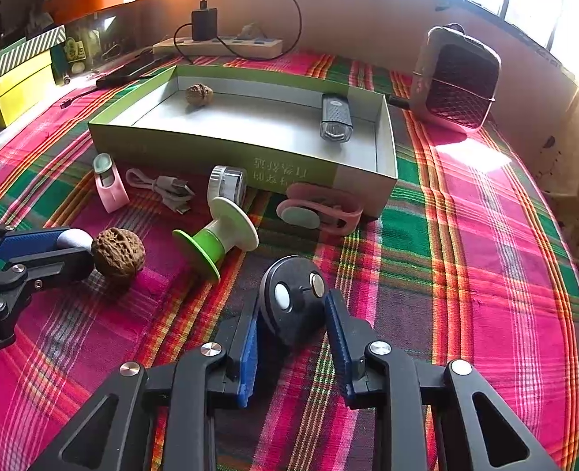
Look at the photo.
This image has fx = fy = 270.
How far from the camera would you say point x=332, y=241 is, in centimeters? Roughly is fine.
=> around 16 centimeters
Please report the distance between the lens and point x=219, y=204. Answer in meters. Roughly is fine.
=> around 0.13 meters
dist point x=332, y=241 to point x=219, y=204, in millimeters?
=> around 70 millimeters
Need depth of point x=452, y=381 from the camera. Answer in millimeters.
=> around 58 millimeters
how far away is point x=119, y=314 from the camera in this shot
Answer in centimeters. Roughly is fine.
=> around 12 centimeters
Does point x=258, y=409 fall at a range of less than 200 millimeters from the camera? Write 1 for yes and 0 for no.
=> 1
